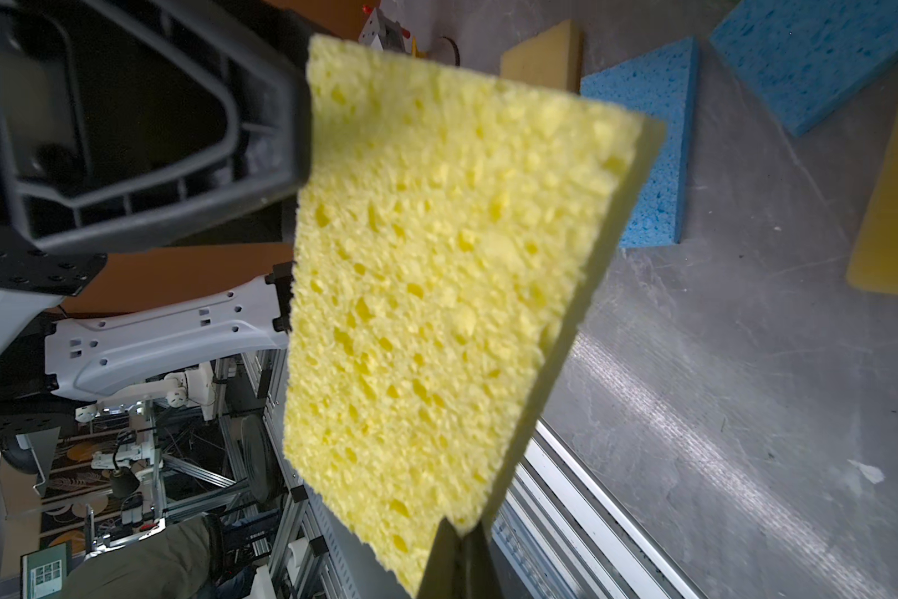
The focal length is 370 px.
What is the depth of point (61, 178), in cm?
7.8
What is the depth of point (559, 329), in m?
0.068
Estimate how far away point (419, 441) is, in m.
0.092
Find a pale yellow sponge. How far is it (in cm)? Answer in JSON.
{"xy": [467, 197], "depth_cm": 7.5}
